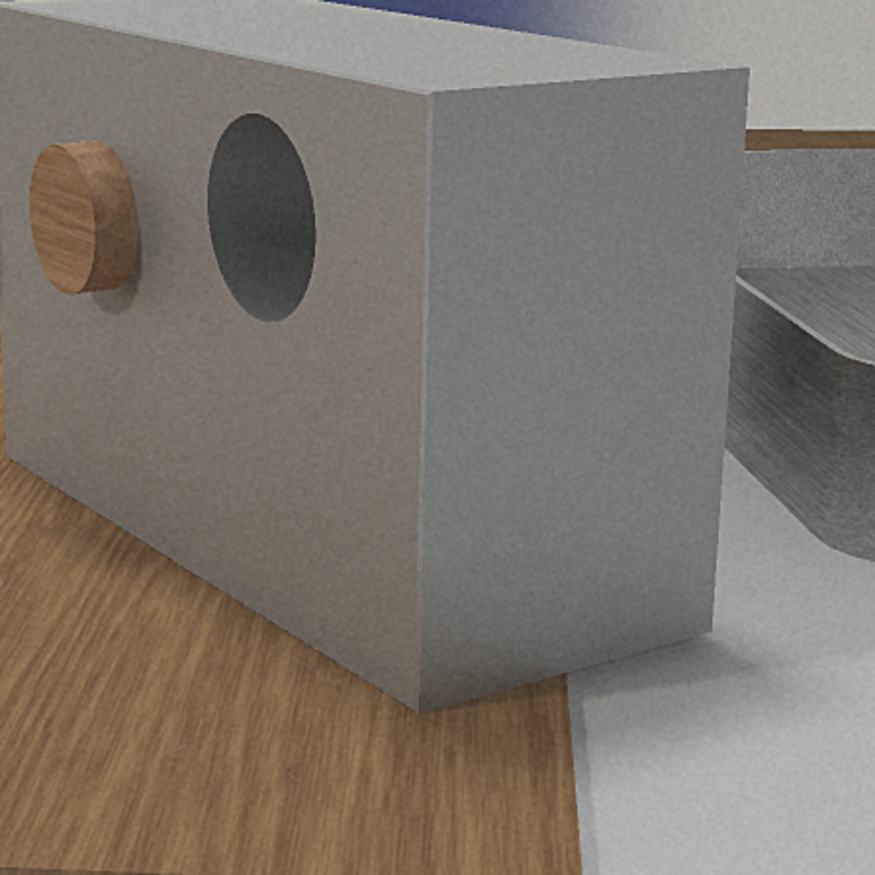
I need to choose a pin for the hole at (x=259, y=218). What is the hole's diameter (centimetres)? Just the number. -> 3.1
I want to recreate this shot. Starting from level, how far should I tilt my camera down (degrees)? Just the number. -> 17
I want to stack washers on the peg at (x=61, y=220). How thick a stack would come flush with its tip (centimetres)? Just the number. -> 0.8
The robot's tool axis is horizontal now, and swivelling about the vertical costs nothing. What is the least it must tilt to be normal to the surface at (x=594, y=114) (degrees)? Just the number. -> 0
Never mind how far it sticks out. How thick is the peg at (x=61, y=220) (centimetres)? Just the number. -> 2.5
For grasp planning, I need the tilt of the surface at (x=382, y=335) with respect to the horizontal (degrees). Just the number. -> 90
